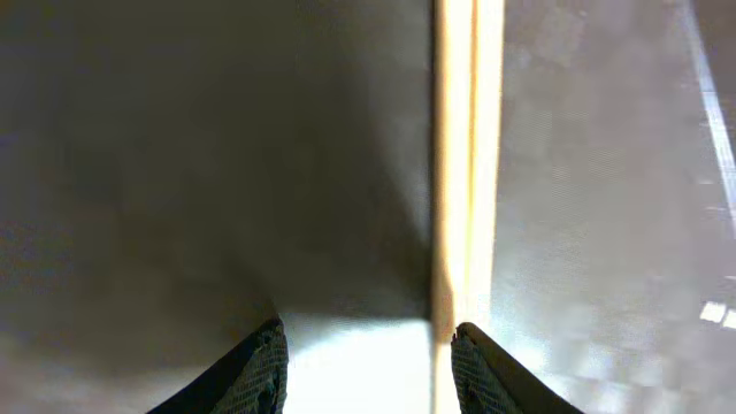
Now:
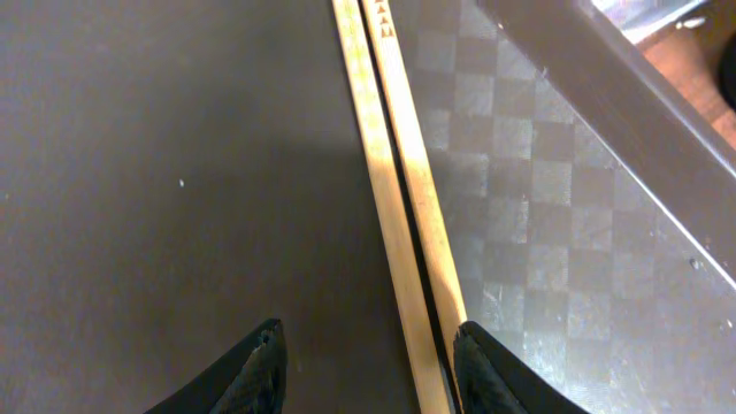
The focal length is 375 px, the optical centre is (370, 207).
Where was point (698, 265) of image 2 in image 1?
[700, 125]
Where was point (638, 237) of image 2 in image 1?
[664, 88]
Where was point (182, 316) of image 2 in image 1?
[156, 76]
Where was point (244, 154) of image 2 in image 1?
out of view
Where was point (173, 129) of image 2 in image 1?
out of view
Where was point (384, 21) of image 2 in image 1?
out of view
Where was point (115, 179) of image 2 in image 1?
out of view
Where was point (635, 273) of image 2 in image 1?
[649, 122]
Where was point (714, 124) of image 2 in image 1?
out of view
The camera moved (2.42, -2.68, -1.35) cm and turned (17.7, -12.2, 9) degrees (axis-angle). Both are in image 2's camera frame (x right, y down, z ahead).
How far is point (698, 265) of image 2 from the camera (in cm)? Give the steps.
In image 1: (700, 125)
Lens distortion: small
Without the rotation = (700, 125) rotated by (-17.7, 12.2, -9) degrees = (841, 169)
Shift in x = 841 − 698 = 143 px
Pixels from centre = 841 − 370 = 471 px
Depth = (focal length × move right − pixels from centre × move ahead) ÷ shift = (375 × 2.42 − 471 × (-1.35)) ÷ 143 = (907.5 − (-635.85)) ÷ 143 = 1543.35 ÷ 143 = 10.8 cm
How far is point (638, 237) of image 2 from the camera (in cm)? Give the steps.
In image 1: (664, 88)
Lens distortion: small
Without the rotation = (664, 88) rotated by (-17.7, 12.2, -9) degrees = (771, 139)
Shift in x = 771 − 638 = 133 px
Pixels from centre = 771 − 370 = 401 px
Depth = (focal length × move right − pixels from centre × move ahead) ÷ shift = (375 × 2.42 − 401 × (-1.35)) ÷ 133 = (907.5 − (-541.35)) ÷ 133 = 1448.85 ÷ 133 = 10.9 cm
